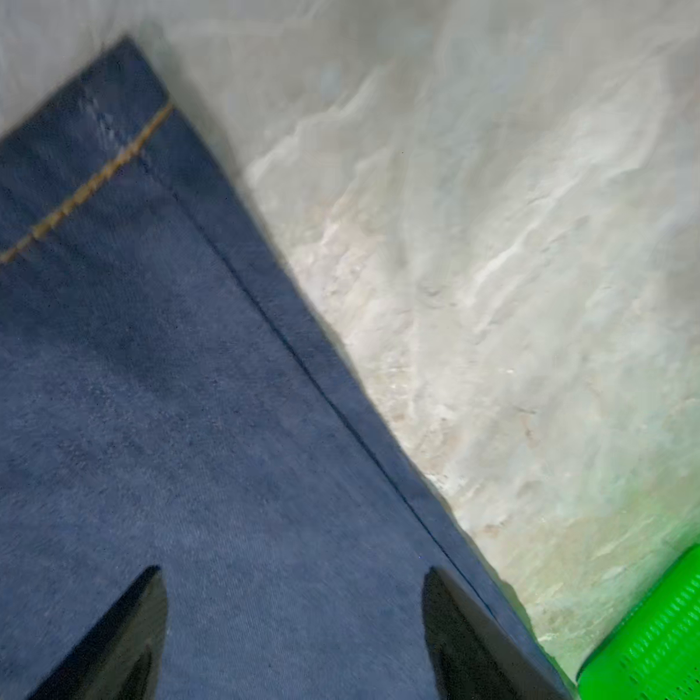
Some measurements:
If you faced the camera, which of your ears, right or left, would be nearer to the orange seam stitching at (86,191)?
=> right
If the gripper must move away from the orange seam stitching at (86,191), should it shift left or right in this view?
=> right
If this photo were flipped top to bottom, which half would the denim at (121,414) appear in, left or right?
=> left
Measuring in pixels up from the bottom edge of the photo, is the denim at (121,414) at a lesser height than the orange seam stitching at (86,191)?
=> yes
